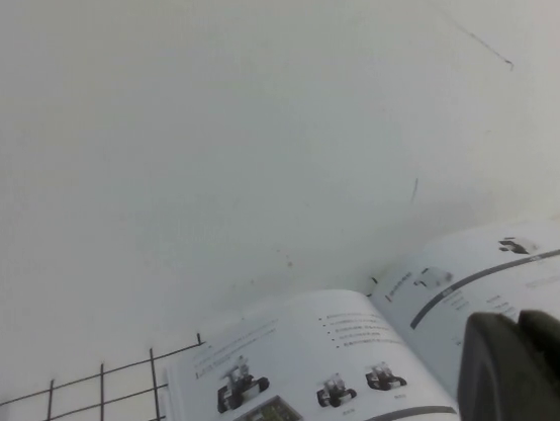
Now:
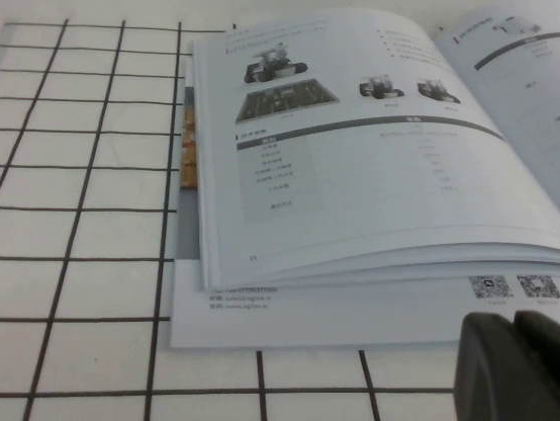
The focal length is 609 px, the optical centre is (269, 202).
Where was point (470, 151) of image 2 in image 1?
out of view
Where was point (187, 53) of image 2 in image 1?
[163, 384]
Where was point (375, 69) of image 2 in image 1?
[326, 369]
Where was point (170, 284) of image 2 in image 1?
out of view
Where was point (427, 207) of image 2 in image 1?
out of view
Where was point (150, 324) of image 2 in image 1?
out of view
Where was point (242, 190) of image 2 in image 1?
out of view
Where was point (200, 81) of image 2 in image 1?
[180, 419]
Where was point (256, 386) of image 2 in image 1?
out of view
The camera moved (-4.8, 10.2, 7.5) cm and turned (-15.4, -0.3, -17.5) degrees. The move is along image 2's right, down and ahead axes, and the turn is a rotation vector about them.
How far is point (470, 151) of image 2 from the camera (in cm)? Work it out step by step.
Match in image 1: out of view, so can't triangulate
Depth by eye ≈ 35.9 cm
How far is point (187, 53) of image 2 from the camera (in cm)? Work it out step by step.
Match in image 1: (163, 384)
Lens distortion: small
Corrected for the turn = (163, 384) rotated by (15.4, 0.3, 17.5) degrees = (146, 180)
Disparity in y = 180 − 53 = 127 px
Pixels from centre = 180 − 202 = -22 px
Depth = (focal length × move down − pixels from centre × move ahead) ÷ disparity = (609 × 10.2 − (-22) × 7.5) ÷ 127 = (6211.8 − (-165)) ÷ 127 = 6376.8 ÷ 127 = 50.2 cm
